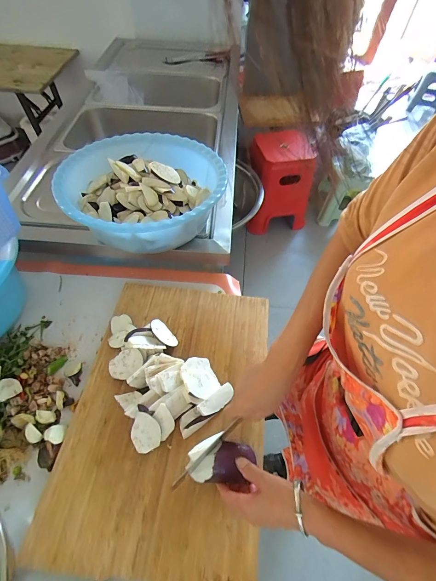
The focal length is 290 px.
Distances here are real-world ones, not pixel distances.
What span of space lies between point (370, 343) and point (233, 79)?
1.330 metres

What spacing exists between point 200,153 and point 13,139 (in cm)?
153.7

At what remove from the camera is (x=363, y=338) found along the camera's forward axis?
0.264 m

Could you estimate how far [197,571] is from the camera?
399 mm

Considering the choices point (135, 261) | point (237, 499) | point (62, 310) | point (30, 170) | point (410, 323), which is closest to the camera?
point (410, 323)

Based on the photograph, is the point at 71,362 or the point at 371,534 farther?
the point at 71,362

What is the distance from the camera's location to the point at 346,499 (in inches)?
17.69

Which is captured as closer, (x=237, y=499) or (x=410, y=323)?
(x=410, y=323)

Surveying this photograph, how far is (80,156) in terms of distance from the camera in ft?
2.237

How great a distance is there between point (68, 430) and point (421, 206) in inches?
22.68

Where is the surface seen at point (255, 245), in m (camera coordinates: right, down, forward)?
(0.223, -0.266, 1.709)

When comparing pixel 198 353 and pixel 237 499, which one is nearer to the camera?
pixel 237 499

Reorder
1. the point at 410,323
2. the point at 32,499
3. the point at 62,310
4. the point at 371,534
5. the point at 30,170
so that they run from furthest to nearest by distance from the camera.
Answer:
1. the point at 30,170
2. the point at 62,310
3. the point at 32,499
4. the point at 371,534
5. the point at 410,323

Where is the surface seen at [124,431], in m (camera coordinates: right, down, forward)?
(-0.158, 0.239, 0.491)

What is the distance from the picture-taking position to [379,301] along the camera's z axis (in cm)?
24.6

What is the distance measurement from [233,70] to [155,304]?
1.141m

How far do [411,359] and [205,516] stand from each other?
0.388 m

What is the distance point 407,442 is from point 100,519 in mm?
432

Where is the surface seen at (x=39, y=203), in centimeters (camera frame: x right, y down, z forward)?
(-45.9, -22.5, 75.0)

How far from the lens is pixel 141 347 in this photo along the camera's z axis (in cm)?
53.5

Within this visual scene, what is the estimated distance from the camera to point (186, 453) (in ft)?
1.569

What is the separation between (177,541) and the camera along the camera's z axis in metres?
0.414

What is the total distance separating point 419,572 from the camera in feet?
0.903
